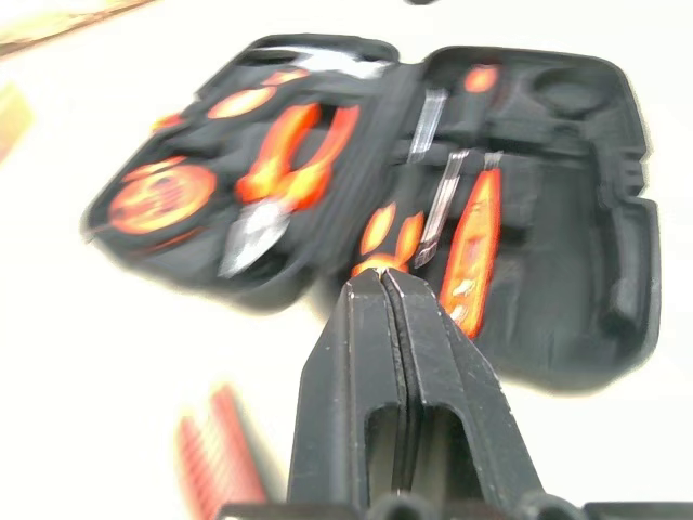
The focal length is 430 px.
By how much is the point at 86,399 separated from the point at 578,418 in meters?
0.223

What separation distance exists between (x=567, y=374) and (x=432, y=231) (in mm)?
91

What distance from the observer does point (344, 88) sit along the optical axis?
0.307 meters

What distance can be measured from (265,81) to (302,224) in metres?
0.150

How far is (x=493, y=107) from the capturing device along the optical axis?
27.8cm

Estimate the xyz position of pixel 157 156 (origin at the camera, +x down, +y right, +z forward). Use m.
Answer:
(-0.068, -0.120, 0.274)

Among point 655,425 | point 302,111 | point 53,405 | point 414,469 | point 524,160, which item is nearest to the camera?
point 414,469

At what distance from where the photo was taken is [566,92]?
0.961 feet

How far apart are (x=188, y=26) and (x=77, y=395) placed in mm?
433

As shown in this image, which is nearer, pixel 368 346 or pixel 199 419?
pixel 368 346

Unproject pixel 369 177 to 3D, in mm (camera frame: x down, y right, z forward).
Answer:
(-48, 14, 239)

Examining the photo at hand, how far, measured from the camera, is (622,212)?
0.211m

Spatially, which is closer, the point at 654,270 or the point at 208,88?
the point at 654,270

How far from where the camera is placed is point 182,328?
0.734ft

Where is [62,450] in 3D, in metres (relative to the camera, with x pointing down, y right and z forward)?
(0.085, -0.127, 0.192)

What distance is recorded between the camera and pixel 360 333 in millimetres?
67

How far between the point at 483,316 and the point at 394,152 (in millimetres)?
118

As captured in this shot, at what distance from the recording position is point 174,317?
22.9cm

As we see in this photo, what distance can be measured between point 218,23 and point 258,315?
0.402 meters

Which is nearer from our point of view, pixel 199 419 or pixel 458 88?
pixel 199 419

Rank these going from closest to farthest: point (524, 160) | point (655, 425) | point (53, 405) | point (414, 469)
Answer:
point (414, 469) < point (655, 425) < point (53, 405) < point (524, 160)

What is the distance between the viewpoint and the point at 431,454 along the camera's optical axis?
0.204 feet

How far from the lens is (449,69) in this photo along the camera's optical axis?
0.321m
